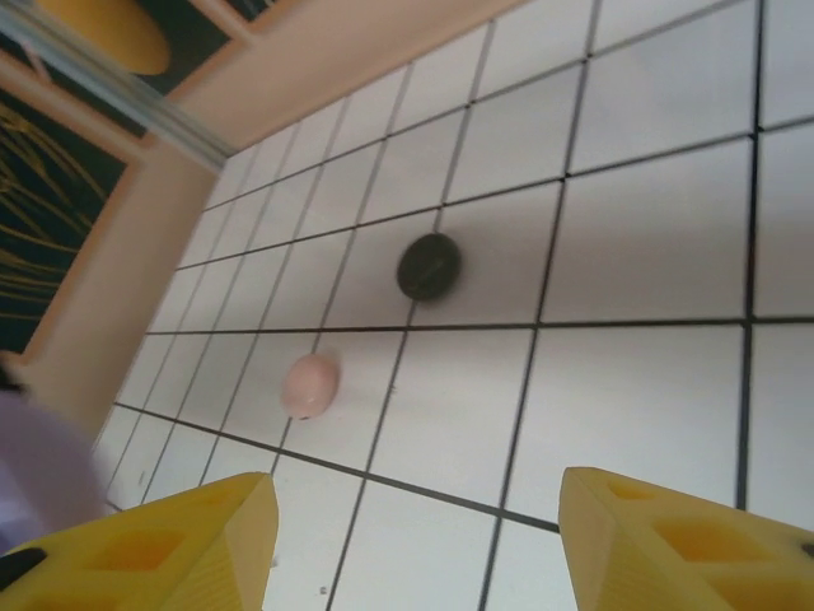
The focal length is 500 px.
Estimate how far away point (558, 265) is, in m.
0.287
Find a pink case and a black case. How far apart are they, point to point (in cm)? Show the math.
Pink case: at (310, 385), depth ≈ 36.4 cm
Black case: at (429, 265), depth ≈ 33.1 cm
Gap across the image ≈ 11.9 cm
Depth gap = 36.4 - 33.1 = 3.3 cm
Total distance = √(gap across the image² + depth gap²) = √(11.9² + 3.3²) = 12.3 cm
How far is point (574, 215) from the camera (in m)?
0.294
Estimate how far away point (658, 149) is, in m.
0.276
